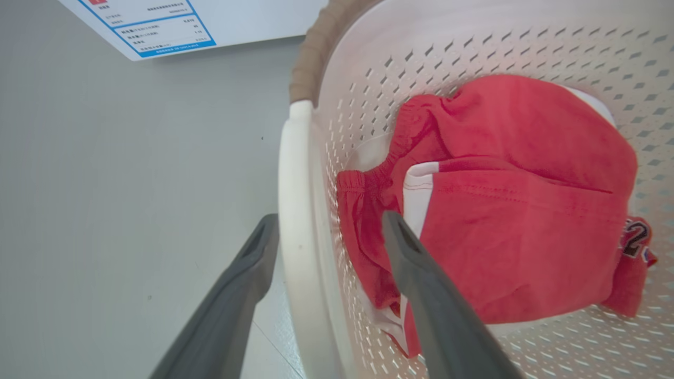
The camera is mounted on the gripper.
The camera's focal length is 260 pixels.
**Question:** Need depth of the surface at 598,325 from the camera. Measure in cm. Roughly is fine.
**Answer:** About 20 cm.

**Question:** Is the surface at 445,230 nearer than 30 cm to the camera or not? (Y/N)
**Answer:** Y.

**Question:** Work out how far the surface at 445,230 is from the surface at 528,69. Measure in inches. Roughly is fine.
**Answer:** About 5 in.

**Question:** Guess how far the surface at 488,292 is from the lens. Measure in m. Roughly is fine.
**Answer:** About 0.16 m.

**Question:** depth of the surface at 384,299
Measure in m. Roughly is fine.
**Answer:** About 0.20 m.

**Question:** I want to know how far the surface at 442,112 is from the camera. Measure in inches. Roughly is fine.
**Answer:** About 7 in.

